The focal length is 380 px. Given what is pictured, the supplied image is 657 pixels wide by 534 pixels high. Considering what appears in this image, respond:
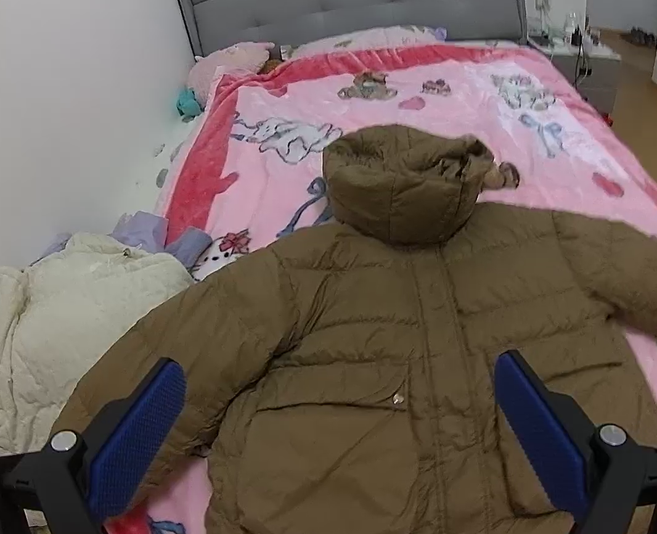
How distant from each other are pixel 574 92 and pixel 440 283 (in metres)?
0.955

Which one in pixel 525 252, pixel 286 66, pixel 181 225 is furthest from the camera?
pixel 286 66

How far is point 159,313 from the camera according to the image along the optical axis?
48.0 centimetres

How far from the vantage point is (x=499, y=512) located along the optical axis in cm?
33.0

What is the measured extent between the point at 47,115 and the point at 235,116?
0.617 metres

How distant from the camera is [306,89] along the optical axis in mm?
1203

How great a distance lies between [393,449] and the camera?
1.276 ft

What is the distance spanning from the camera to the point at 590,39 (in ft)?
4.076

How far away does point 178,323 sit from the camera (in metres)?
0.478

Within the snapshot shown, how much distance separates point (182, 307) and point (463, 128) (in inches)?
30.91

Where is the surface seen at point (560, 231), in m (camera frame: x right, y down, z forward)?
(0.389, -0.058, 0.556)

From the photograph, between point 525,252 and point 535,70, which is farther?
point 535,70

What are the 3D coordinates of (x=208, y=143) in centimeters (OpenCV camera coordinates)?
(-36.5, -36.9, 107.1)

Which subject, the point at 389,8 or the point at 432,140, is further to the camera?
the point at 389,8

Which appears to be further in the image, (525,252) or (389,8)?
(389,8)

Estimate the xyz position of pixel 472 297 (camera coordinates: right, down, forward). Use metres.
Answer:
(0.211, 0.046, 0.535)

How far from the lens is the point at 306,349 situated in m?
0.509

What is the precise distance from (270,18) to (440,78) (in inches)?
34.04

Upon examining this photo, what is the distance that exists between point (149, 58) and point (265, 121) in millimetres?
611

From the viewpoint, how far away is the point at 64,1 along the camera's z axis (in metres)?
0.685

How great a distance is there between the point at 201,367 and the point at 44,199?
2.123ft

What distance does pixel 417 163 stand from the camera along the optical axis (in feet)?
2.306

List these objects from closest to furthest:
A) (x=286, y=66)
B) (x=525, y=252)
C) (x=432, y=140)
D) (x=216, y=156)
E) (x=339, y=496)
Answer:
(x=339, y=496), (x=525, y=252), (x=432, y=140), (x=216, y=156), (x=286, y=66)
